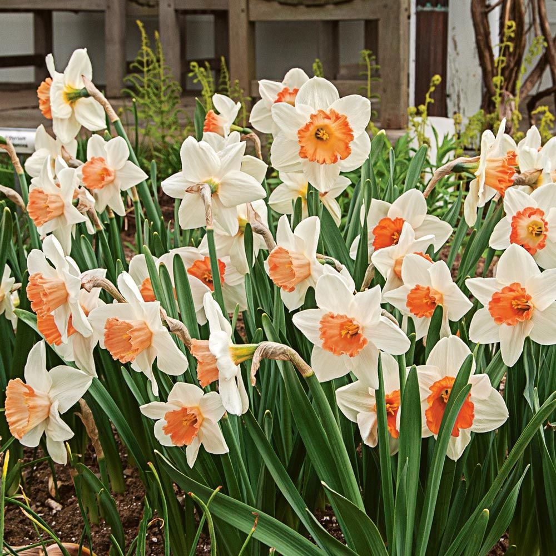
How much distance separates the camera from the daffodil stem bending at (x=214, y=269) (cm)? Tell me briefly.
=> Looks like 90.9 centimeters.
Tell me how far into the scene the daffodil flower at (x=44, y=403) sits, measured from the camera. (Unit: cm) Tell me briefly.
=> About 90.0 centimeters from the camera.
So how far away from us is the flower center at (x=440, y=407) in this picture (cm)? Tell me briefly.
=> About 82.9 centimeters.
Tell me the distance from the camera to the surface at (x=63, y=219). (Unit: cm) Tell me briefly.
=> Maybe 102.1 centimeters.
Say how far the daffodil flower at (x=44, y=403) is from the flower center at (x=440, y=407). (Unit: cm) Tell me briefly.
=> That's roughly 32.3 centimeters.
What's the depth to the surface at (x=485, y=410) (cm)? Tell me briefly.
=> Close to 83.3 centimeters.
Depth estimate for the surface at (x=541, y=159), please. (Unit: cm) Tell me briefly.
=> 97.2 centimeters from the camera.
